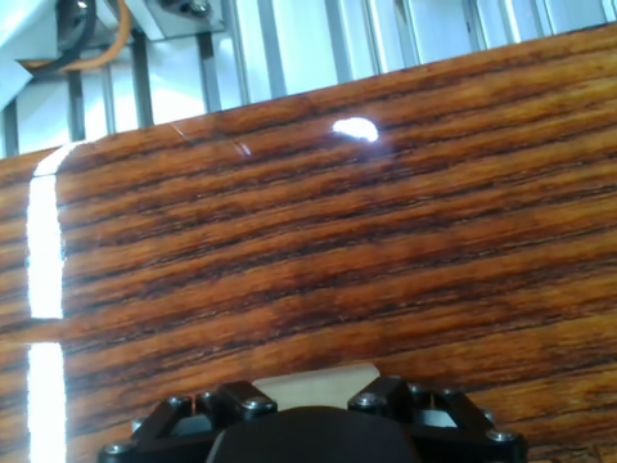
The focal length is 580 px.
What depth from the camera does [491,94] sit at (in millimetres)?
331

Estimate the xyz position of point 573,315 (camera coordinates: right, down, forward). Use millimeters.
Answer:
(140, 44, 304)

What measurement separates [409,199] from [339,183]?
4.0 cm

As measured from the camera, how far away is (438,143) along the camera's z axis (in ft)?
1.075

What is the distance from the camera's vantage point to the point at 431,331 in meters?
0.308

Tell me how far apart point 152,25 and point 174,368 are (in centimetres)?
19.2

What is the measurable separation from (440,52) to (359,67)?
0.159ft

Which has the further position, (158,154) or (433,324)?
(158,154)

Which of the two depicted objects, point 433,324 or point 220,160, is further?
point 220,160

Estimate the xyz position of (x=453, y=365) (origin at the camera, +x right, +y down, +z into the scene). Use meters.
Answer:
(0.076, 0.070, 0.304)

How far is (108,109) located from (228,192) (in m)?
0.089

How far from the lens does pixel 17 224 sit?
33.4cm

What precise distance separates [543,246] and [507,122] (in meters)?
0.073

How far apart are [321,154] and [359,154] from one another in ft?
0.070

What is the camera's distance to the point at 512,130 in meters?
0.326

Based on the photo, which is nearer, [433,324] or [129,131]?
[433,324]

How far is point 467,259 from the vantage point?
31.5cm

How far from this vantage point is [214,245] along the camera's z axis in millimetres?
325

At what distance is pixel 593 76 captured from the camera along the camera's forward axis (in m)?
0.329

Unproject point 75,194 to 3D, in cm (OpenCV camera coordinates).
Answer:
(-13.3, -2.1, 33.6)

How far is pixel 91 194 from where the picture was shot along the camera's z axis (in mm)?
335
